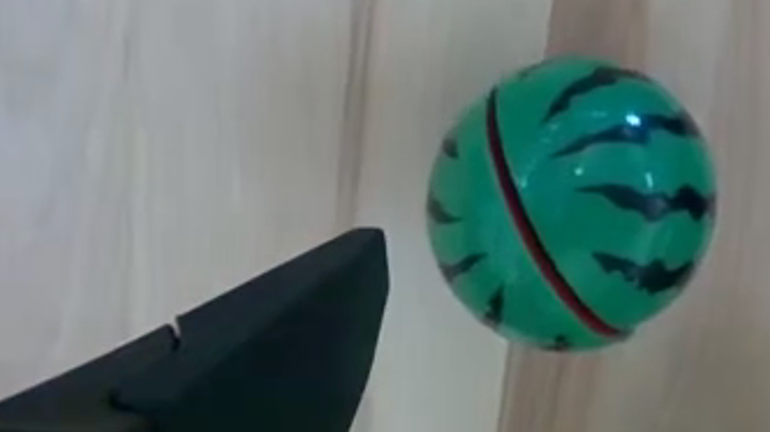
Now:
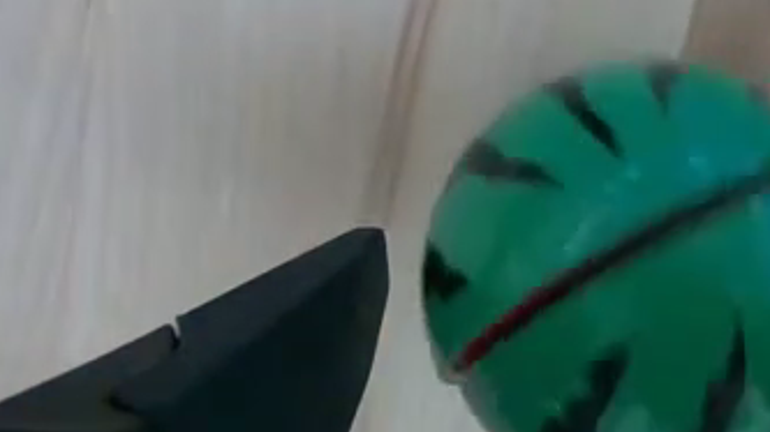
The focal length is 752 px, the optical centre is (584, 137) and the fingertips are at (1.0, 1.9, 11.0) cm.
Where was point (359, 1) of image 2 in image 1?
[317, 28]
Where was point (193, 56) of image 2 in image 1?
[204, 83]
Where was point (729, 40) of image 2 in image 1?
[580, 29]
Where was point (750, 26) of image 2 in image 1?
[593, 18]
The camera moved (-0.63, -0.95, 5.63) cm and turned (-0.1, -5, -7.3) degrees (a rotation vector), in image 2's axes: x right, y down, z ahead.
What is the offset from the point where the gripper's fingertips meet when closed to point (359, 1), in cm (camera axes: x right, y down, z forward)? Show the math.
Match in image 1: (317, 28)
Lens distortion: small
With the camera's turn undone = (317, 28) rotated by (0.1, 5, 7.3) degrees = (404, 1)
Parallax in x = 404 - 359 = 45 px
Pixels from centre = 404 - 584 = -180 px
Depth = (focal length * move right - pixels from centre * move ahead) / parallax = (752 * (-0.63) - (-180) * 5.63) / 45 = (-473.76 - (-1013.4)) / 45 = 539.64 / 45 = 12.0 cm
Right of the camera = (x - centre x) * depth / focal length = (359 - 584) * 12.0 / 752 = -3.6 cm
Down from the camera = (y - centre y) * depth / focal length = (1 - 137) * 12.0 / 752 = -2.2 cm
From the fingertips = (right, down, depth) - fingertips = (-3.6, -2.2, 12.0) - (1.0, 1.9, 11.0) = (-4.6, -4.1, 1.0) cm
Between the fingers? no
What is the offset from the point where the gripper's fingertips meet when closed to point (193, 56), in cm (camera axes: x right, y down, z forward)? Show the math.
Match in image 1: (204, 83)
Lens distortion: small
With the camera's turn undone = (204, 83) rotated by (0.1, 5, 7.3) degrees = (292, 42)
Parallax in x = 292 - 193 = 99 px
Pixels from centre = 292 - 584 = -292 px
Depth = (focal length * move right - pixels from centre * move ahead) / parallax = (752 * (-0.63) - (-292) * 5.63) / 99 = (-473.76 - (-1643.96)) / 99 = 1170.2 / 99 = 11.8 cm
Right of the camera = (x - centre x) * depth / focal length = (193 - 584) * 11.8 / 752 = -6.1 cm
Down from the camera = (y - centre y) * depth / focal length = (56 - 137) * 11.8 / 752 = -1.3 cm
From the fingertips = (right, down, depth) - fingertips = (-6.1, -1.3, 11.8) - (1.0, 1.9, 11.0) = (-7.1, -3.2, 0.8) cm
Between the fingers? no
